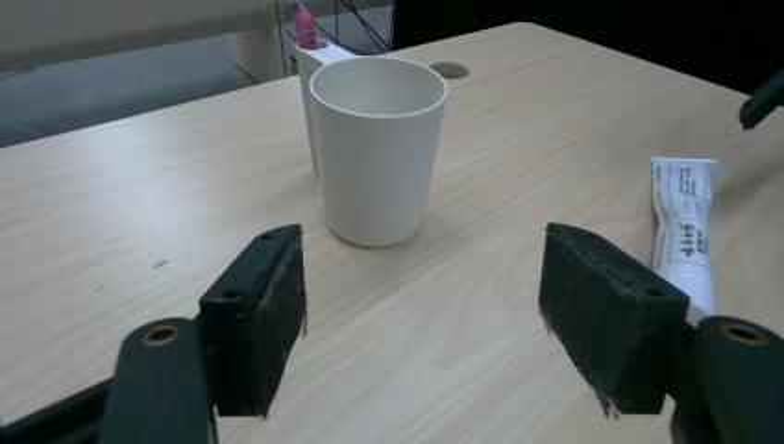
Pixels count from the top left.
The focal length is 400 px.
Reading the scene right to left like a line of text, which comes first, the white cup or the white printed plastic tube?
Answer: The white printed plastic tube.
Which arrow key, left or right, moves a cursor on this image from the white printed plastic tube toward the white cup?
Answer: Left.
